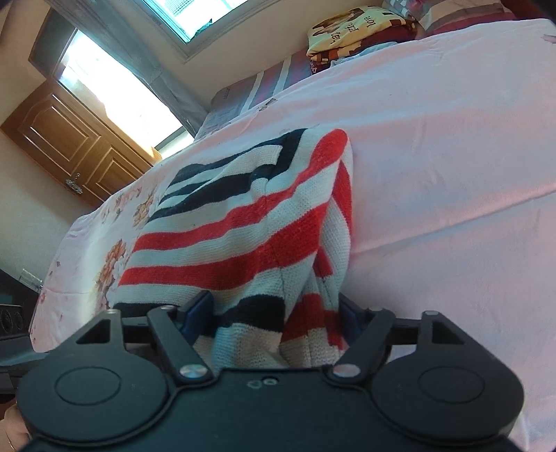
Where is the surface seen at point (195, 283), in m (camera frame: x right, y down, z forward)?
(-0.044, 0.026, 0.140)

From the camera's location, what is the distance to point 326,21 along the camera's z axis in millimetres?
1070

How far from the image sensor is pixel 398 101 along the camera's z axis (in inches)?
7.86

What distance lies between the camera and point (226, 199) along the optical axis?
0.617ft

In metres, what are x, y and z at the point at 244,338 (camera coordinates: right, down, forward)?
(-0.012, 0.041, 0.098)

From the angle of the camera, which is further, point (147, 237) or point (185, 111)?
point (185, 111)

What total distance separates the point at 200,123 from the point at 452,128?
6.325ft

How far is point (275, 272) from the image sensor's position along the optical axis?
11.1cm

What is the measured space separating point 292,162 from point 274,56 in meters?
1.684

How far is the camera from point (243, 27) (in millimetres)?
1272

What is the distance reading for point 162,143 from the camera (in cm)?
307.1

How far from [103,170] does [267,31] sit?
183.6 cm

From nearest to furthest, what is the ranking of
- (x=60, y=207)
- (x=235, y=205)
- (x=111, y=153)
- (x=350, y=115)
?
(x=235, y=205), (x=350, y=115), (x=60, y=207), (x=111, y=153)

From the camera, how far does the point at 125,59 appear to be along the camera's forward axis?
4.281ft

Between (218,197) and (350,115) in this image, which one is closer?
(218,197)

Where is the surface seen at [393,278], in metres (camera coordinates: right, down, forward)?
(0.067, 0.024, 0.134)

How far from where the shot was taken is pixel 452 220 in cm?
12.7

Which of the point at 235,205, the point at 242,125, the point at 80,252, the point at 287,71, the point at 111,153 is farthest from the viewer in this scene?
the point at 111,153

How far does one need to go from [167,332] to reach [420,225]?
0.471ft

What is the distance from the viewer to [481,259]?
0.348ft

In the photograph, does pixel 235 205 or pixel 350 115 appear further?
pixel 350 115

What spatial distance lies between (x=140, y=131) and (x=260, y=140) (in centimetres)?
277.1

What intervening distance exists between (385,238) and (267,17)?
5.685 feet
